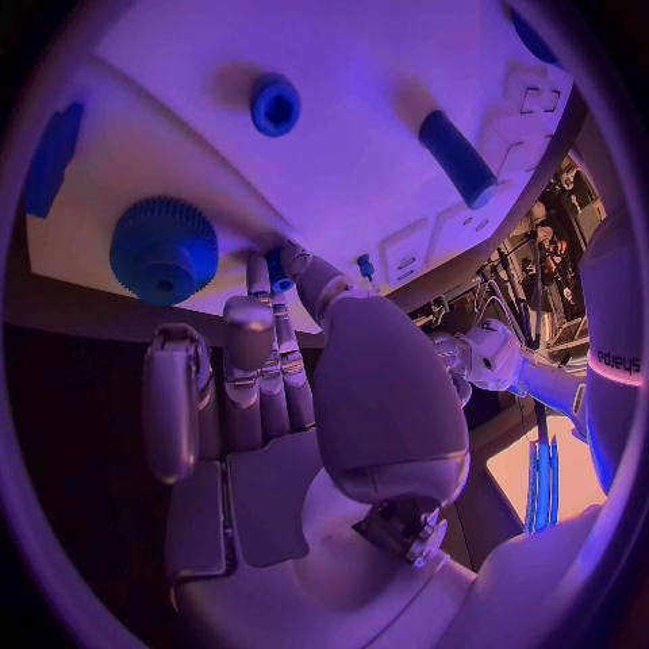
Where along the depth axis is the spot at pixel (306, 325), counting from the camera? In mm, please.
It's 287 millimetres away.
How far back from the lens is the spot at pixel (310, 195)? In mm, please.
79 millimetres or so.
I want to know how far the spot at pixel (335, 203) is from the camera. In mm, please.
It's 92 millimetres away.
